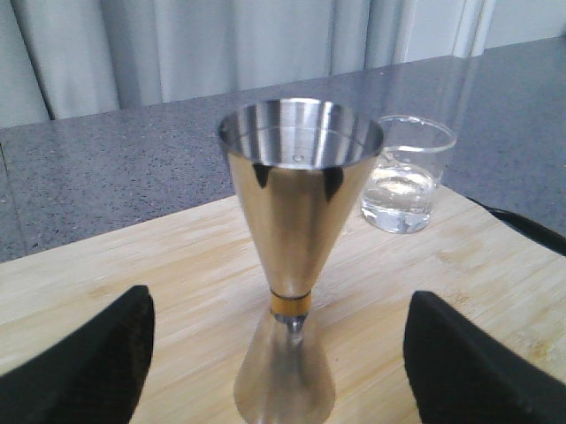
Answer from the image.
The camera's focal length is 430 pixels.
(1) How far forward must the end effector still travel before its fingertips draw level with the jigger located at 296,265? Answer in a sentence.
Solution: Along the gripper's pointing direction, the jigger located at 296,265 lies ahead of the fingertips by 0.7 inches.
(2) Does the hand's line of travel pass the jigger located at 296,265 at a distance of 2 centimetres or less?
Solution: yes
